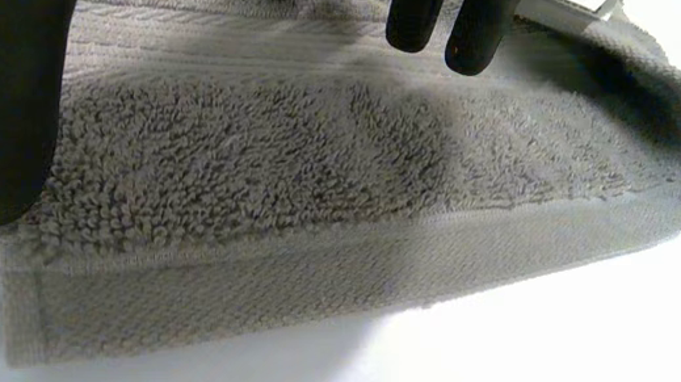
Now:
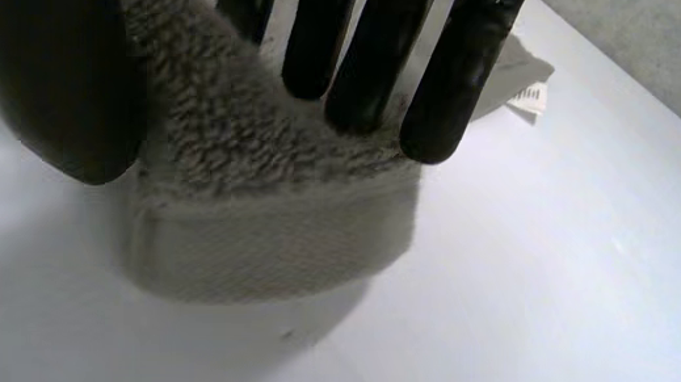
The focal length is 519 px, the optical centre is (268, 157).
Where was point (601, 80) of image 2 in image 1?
out of view
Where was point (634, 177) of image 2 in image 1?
out of view
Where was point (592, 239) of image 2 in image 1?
out of view
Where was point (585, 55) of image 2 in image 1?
out of view
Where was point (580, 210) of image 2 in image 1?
out of view
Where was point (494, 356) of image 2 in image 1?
out of view
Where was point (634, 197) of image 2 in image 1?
out of view
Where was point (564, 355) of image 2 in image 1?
out of view
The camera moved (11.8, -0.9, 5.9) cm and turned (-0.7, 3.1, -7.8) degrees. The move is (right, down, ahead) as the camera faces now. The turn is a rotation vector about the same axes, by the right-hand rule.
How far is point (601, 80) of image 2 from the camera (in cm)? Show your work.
Same point in image 1: out of view, so can't triangulate
Depth by eye ≈ 49.7 cm
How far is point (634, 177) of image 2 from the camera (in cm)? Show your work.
Same point in image 1: out of view, so can't triangulate
Depth by eye ≈ 41.2 cm
